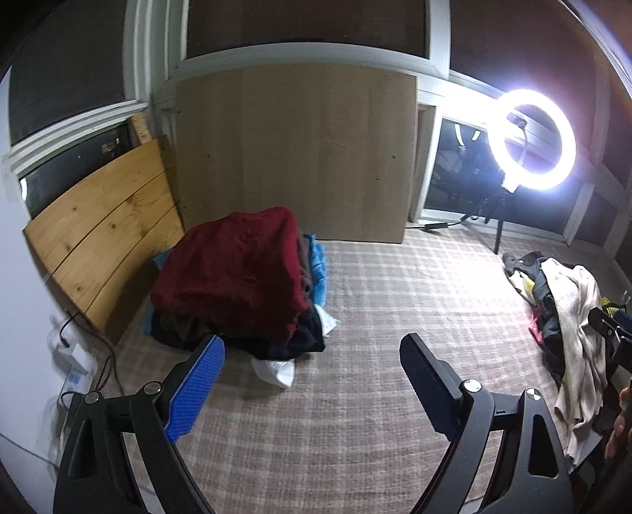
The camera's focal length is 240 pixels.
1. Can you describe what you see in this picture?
Two piles of clothes, one with a dark red item on top, lie on a checked surface near wooden boards, windows and a lit ring light, with two dark gripper jaws in the foreground.
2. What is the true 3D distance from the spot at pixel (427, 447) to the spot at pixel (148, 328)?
473 mm
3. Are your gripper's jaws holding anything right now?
No, they're empty
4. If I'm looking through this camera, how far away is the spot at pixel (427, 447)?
224 mm
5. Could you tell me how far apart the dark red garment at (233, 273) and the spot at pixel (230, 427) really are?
206 mm
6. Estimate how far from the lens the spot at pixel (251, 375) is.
311 mm
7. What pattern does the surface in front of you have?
A checked, plaid-like pattern
